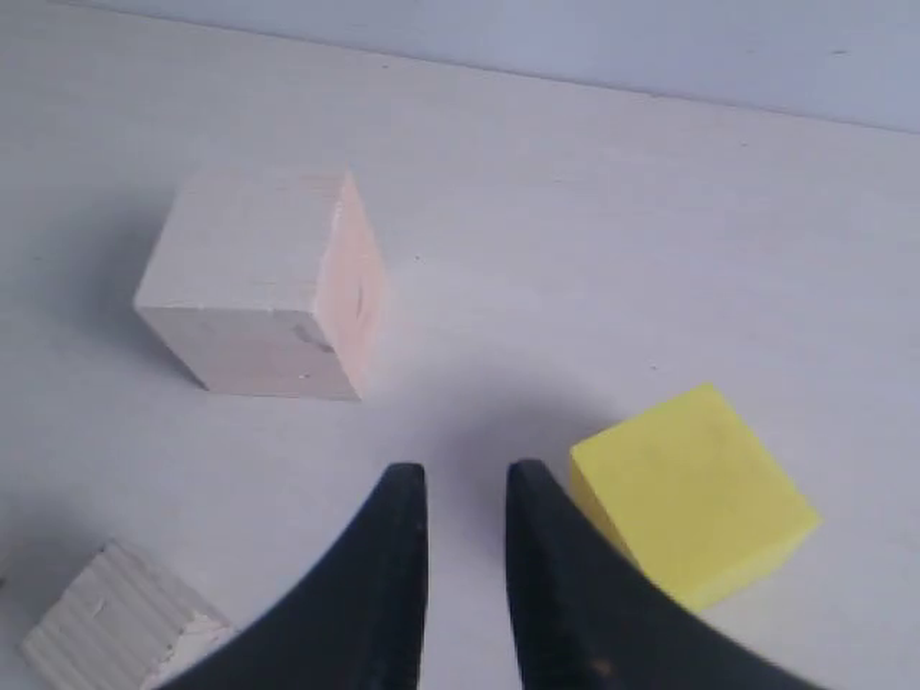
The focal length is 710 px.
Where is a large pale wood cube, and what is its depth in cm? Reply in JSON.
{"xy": [260, 288], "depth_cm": 29.4}
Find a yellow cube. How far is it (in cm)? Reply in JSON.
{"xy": [679, 482], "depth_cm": 24.8}
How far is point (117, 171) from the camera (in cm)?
47.1
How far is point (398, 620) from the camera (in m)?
0.080
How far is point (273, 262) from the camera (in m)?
0.300
